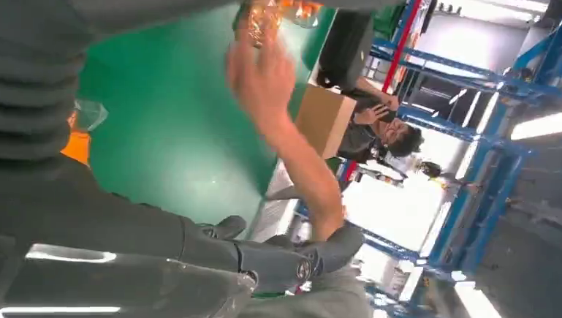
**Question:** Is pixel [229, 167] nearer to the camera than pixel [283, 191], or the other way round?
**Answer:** pixel [229, 167]

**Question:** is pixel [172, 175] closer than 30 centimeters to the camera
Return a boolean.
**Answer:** false

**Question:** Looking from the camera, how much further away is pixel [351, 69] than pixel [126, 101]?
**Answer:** 65.7 centimeters

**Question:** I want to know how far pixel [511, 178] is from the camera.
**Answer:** 237.0 centimeters

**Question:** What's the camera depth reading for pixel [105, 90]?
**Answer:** 32.1 centimeters

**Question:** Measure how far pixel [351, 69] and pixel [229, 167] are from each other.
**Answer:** 55.9 centimeters

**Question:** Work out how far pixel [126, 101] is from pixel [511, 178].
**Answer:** 279.8 centimeters

